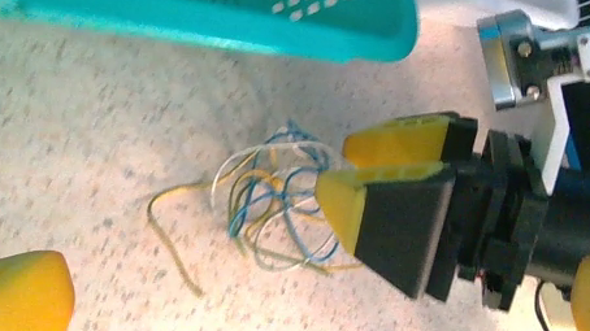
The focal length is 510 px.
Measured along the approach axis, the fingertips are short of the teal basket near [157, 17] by 99mm.
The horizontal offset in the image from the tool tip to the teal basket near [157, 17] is 57mm left.
